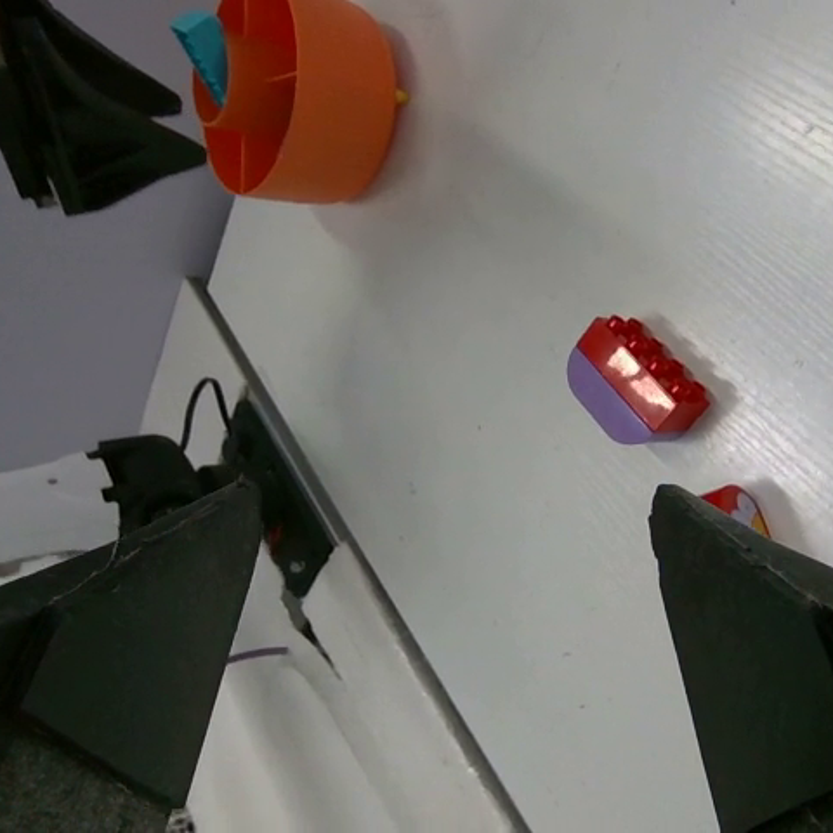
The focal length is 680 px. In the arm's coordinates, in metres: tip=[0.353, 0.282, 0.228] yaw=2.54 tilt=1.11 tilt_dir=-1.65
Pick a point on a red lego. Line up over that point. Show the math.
Red lego: pixel (658, 389)
Where the gripper would land: (812, 460)
Error right in the image ~ -0.057 m
Error up in the image ~ 0.032 m
Image right, in the arm's axes = (cos(yaw), sin(yaw)) = (cos(2.54), sin(2.54)) = (-0.824, 0.566)
Image up, in the arm's axes = (-sin(yaw), cos(yaw)) = (-0.566, -0.824)
Move = error right * image right + error up * image up = -0.057 * (-0.824, 0.566) + 0.032 * (-0.566, -0.824) = (0.029, -0.059) m
Target = tip + move = (0.353, 0.282) + (0.029, -0.059) = (0.382, 0.223) m
Distance to move = sqrt(0.029**2 + (-0.059)**2) = 0.066 m
Already lined up (within 0.02 m)? 0.066 >= 0.02, so no
